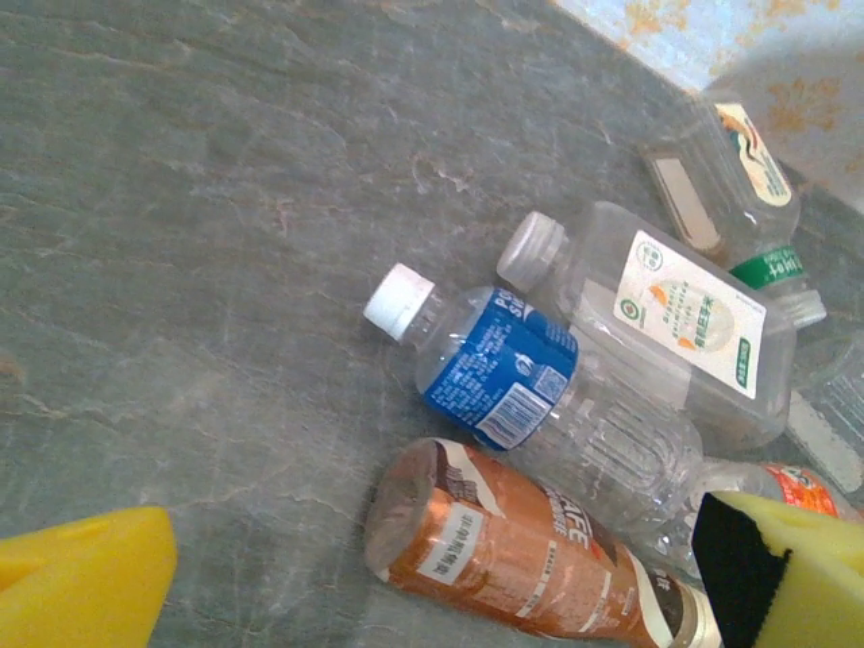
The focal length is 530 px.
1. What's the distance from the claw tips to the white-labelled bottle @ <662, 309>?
21.7cm
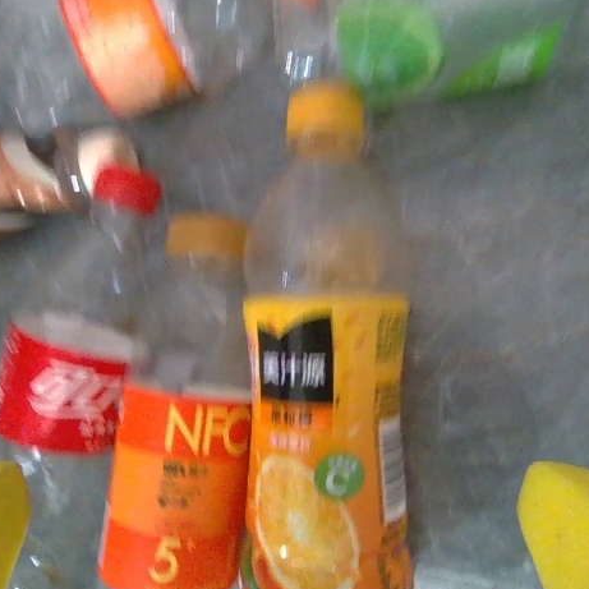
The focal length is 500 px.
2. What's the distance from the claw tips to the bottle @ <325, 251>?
9.7cm
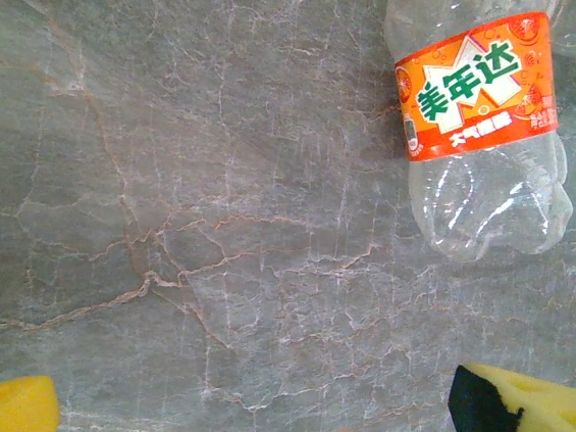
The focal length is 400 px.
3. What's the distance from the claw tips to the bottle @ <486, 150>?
12.2cm
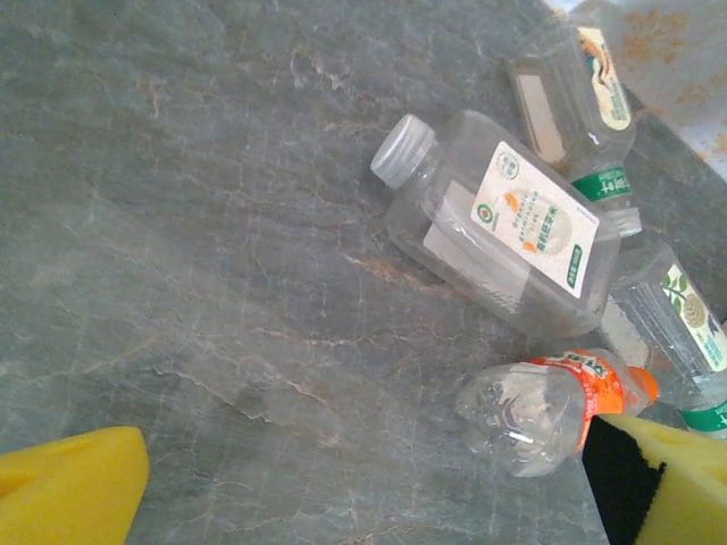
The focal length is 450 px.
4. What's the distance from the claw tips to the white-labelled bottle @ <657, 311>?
27.7cm
